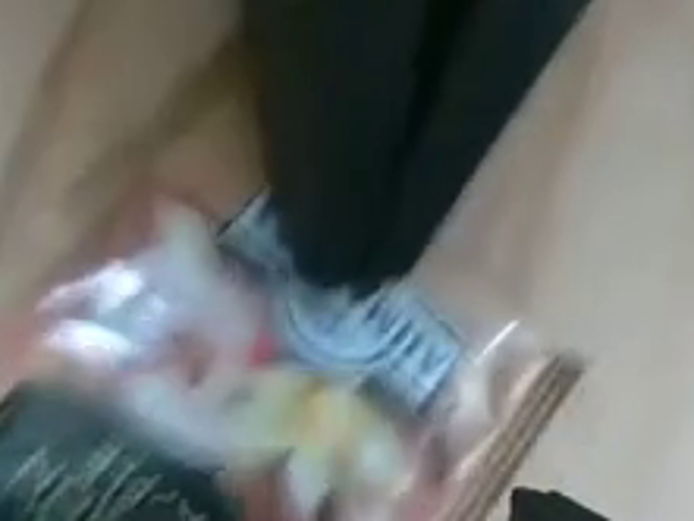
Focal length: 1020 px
Input: How far off is the surface at 692,145 from whoever took this picture, in cm? Number only.
Output: 18.0
Input: Hey, which is nearer the camera, the surface at 218,447 or the surface at 683,274?
Output: surface at 218,447
Input: Out of the surface at 108,193 and the surface at 642,440, which is closer in?
Output: surface at 108,193
Input: What is the depth value of the surface at 155,437, in cm? Number only.
Output: 12.1
Input: Does the surface at 544,262 sit beyond the 6 cm mark from the camera? (yes/no)
Output: yes
Input: Calculate the distance from the surface at 692,145 to the surface at 642,440. In cm, please. Number only.
Output: 5.3
Input: What's the distance between the surface at 218,447 and the surface at 544,262, in cm? Number only.
Output: 6.1
